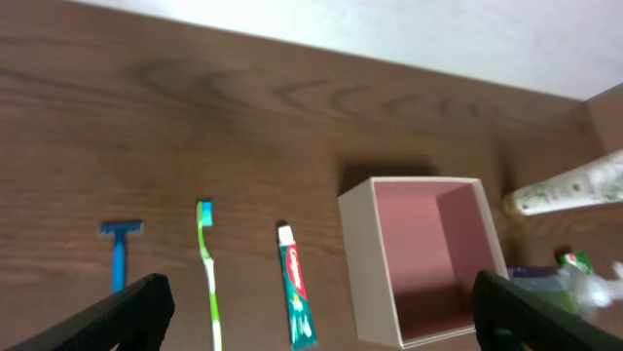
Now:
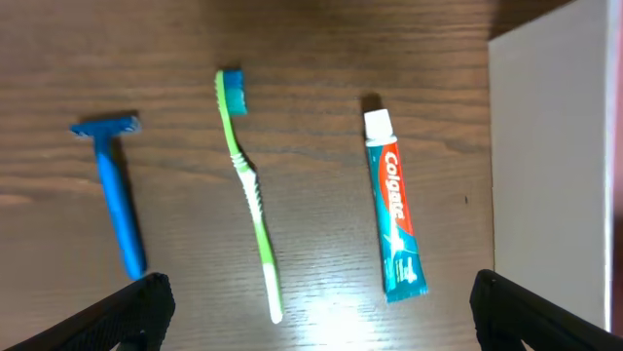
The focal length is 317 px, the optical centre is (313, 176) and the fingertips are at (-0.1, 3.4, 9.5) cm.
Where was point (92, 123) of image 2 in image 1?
[115, 225]
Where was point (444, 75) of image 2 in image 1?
[318, 212]
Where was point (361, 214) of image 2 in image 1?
[276, 289]
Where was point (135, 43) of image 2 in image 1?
[150, 183]
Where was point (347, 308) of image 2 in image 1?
out of view
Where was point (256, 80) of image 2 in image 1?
[219, 208]
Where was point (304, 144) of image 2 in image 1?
[243, 246]
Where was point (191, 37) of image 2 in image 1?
[184, 183]
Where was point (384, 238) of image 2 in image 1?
[290, 301]
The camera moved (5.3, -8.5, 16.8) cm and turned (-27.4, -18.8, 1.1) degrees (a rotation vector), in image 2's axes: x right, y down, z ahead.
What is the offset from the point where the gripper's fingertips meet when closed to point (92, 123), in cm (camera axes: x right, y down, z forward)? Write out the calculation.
In image 1: (115, 225)
Lens distortion: small
Without the rotation = (115, 225) rotated by (27.4, 18.8, -1.1) degrees = (235, 74)
Shift in x = 235 − 92 = 143 px
Pixels from centre = 235 − 313 = -78 px
Depth = (focal length × move right − pixels from centre × move ahead) ÷ shift = (317 × 5.3 − (-78) × 16.8) ÷ 143 = (1680.1 − (-1310.4)) ÷ 143 = 2990.5 ÷ 143 = 20.9 cm
Right of the camera ≈ -14.8 cm
Down from the camera ≈ -3.5 cm
From the fingertips = (right, down, depth) − fingertips = (-14.8, -3.5, 20.9) − (-0.1, 3.4, 9.5) = (-14.7, -6.9, 11.4) cm
Would closing now pinch that exact spot? no
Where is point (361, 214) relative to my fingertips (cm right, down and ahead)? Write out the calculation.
In image 1: (276, 289)
Lens distortion: small
Without the rotation = (276, 289) rotated by (27.4, 18.8, -1.1) degrees = (383, 132)
Shift in y = 132 − 214 = -82 px
Pixels from centre = 132 − 176 = -44 px
Depth = (focal length × move down − pixels from centre × move ahead) ÷ shift = (317 × (-8.5) − (-44) × 16.8) ÷ (-82) = (-2694.5 − (-739.2)) ÷ (-82) = -1955.3 ÷ (-82) = 23.8 cm
Right of the camera = (x − centre x) × depth ÷ focal length = (361 − 313) × 23.8 ÷ 317 = 3.6 cm
Down from the camera = (y − centre y) × depth ÷ focal length = (214 − 176) × 23.8 ÷ 317 = 2.9 cm
From the fingertips = (right, down, depth) − fingertips = (3.6, 2.9, 23.8) − (-0.1, 3.4, 9.5) = (3.7, -0.5, 14.3) cm
Would closing now pinch that exact spot? no
